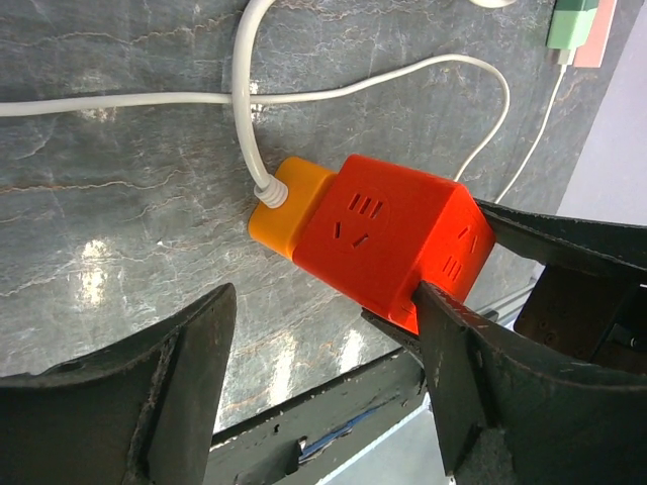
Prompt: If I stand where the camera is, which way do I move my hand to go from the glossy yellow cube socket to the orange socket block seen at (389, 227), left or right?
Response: Right

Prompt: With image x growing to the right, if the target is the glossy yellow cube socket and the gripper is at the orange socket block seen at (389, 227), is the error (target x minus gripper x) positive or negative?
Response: Negative

